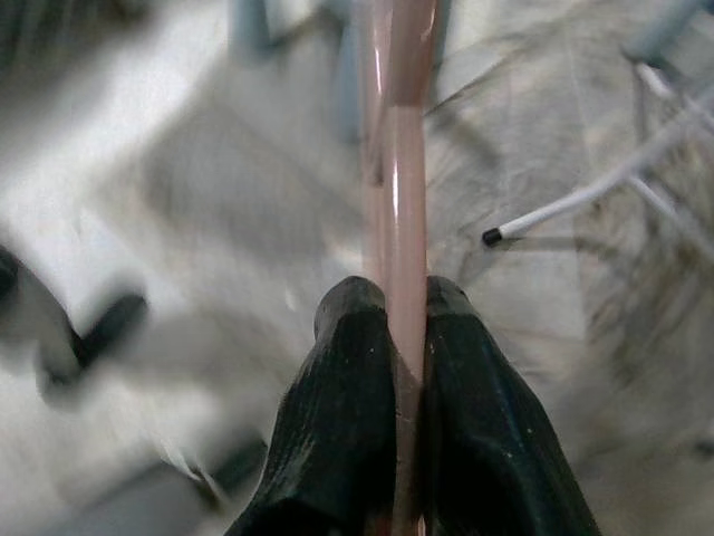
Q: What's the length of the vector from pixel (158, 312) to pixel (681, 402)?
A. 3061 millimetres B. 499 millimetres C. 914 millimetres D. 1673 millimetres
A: C. 914 millimetres
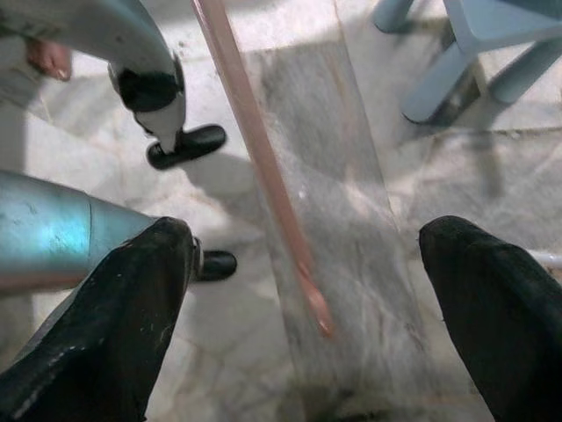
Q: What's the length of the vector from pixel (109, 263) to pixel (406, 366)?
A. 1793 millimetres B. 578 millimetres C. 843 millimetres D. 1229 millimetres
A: C. 843 millimetres
